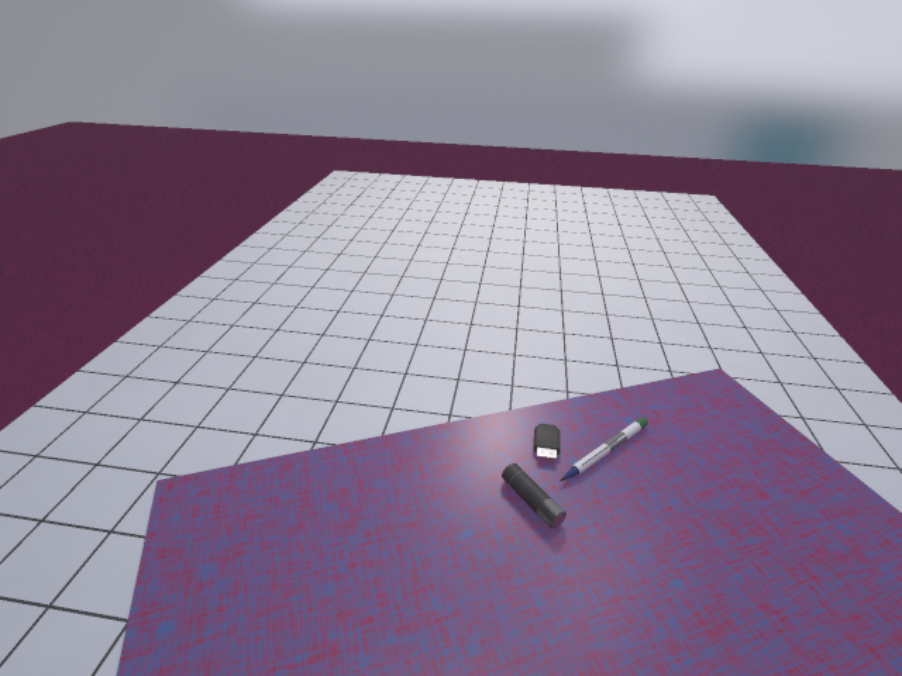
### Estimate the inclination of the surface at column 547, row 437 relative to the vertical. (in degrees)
90°

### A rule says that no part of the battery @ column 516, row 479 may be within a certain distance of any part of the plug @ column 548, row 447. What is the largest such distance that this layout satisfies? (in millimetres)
21 mm

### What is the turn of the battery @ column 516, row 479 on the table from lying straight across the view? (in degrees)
56°

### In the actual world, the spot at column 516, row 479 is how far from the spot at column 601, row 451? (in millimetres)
75 mm

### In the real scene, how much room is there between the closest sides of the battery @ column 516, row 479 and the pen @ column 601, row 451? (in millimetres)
19 mm

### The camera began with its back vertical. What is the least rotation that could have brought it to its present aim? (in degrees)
33°

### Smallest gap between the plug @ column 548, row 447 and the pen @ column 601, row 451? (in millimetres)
12 mm

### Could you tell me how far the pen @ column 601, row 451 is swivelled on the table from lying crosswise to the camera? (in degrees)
39°

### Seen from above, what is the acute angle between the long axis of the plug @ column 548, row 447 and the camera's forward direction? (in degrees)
9°

